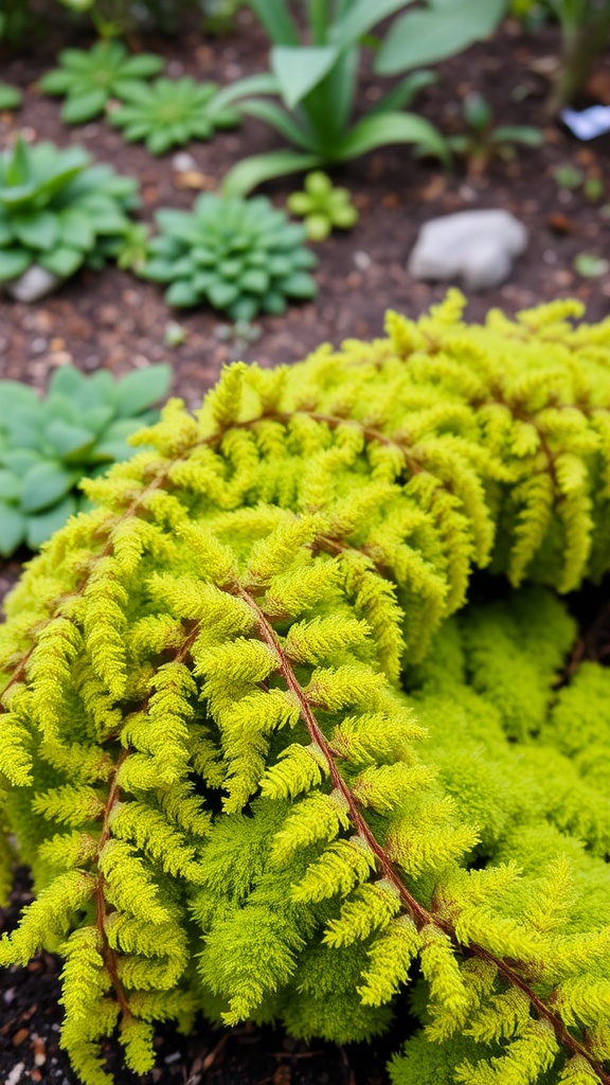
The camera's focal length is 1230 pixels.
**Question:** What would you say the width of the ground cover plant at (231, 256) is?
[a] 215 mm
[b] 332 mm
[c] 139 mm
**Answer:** [c]

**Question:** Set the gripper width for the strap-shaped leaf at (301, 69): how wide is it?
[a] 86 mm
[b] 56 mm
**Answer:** [b]

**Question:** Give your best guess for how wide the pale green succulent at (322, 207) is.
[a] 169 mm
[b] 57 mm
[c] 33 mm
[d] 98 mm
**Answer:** [b]

